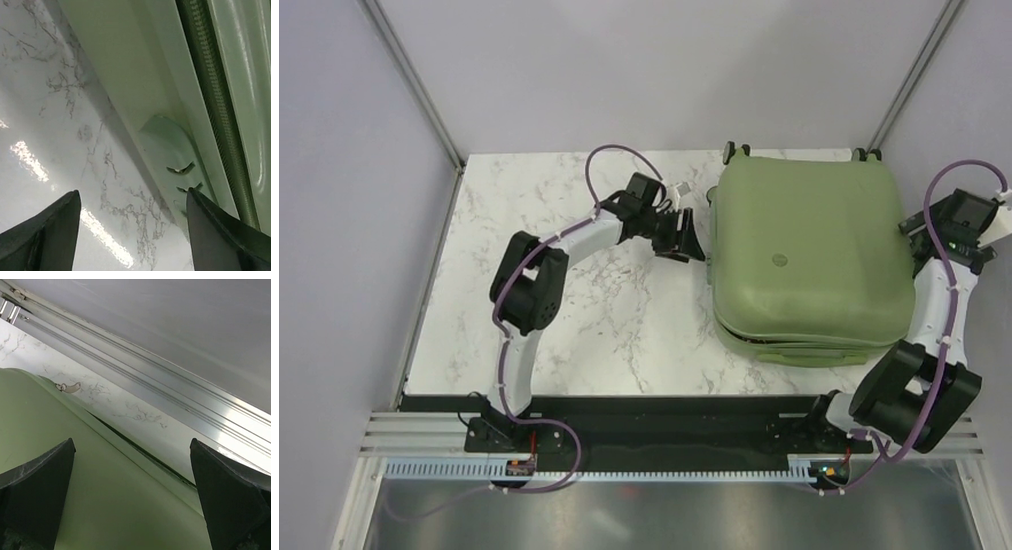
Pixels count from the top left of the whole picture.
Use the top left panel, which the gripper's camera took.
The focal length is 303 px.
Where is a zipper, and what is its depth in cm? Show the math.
Pixel: (215, 102)
Edge pixels: (205, 102), (231, 96)
Apparent span = √((231 − 205)² + (102 − 96)²) = 27 px
True span ≈ 1.1 cm
Depth = focal length × true span / apparent span = 303 × 1.1 / 27 = 12.3 cm
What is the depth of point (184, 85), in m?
0.120
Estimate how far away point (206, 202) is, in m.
0.121
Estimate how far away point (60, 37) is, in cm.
18.7
